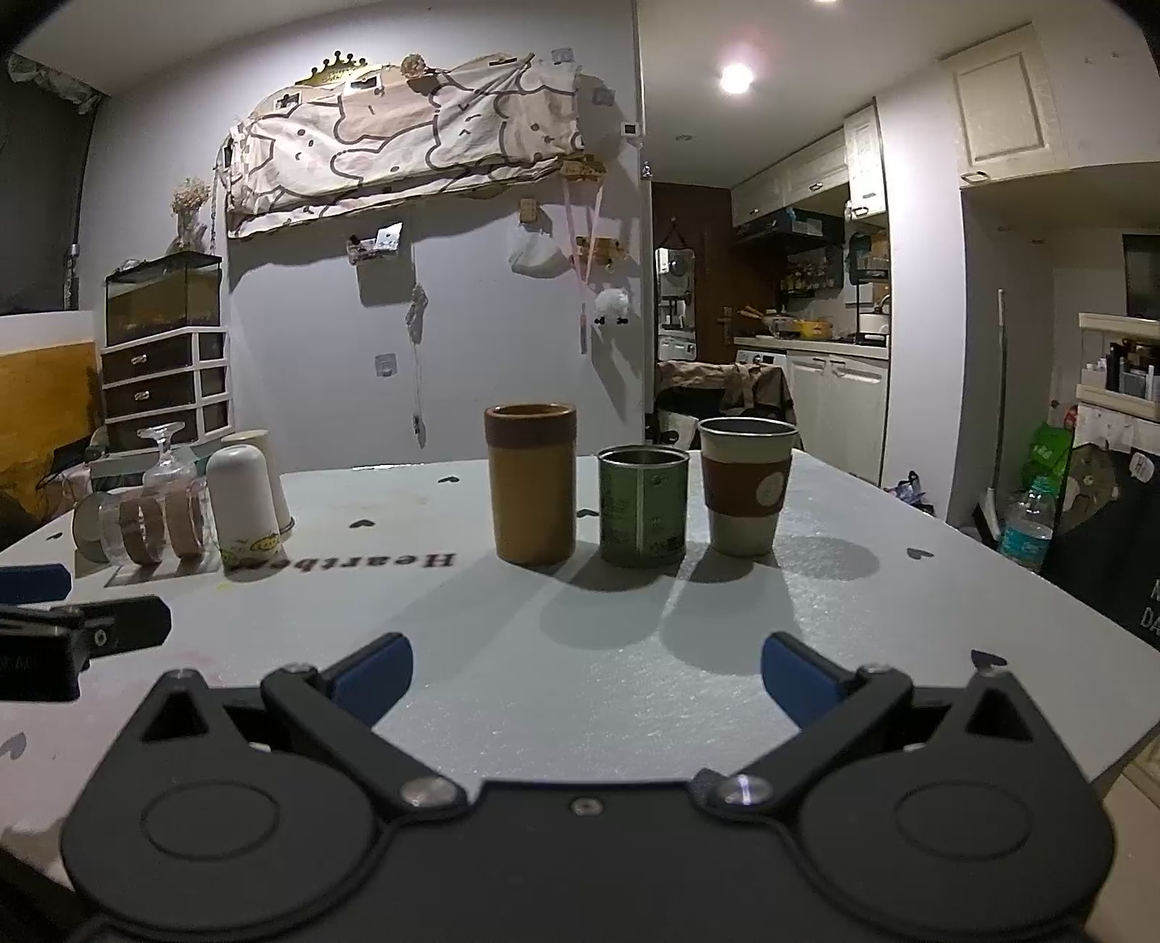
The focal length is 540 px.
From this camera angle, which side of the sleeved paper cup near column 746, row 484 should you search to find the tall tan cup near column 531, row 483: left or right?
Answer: Left
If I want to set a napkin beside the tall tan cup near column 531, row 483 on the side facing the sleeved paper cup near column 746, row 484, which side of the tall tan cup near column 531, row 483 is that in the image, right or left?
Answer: Right
